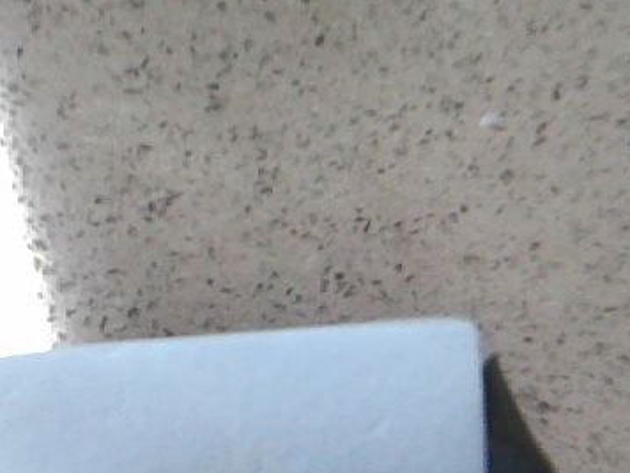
> Depth of point (x=384, y=450) from the viewer in centimetres? Return JSON.
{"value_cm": 9.1}
> depth from camera for point (x=404, y=459)
Report lengths in centimetres. Return JSON.
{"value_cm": 9.1}
> Answer this for the image: point (x=468, y=420) closer to the camera than point (x=319, y=61)? Return JSON.
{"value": true}
> How far does the camera sit from point (x=276, y=266) in centimetres? Return JSON.
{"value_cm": 19.9}
> Using depth, how far is point (x=384, y=450) from point (x=468, y=420) in centimetres? Return JSON.
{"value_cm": 0.9}
> What is the depth value of point (x=135, y=286) in centimetres? Return JSON.
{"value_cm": 19.1}
> I'd like the distance from the camera to point (x=53, y=151). Report lengths in centimetres. Return JSON.
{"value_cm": 19.3}
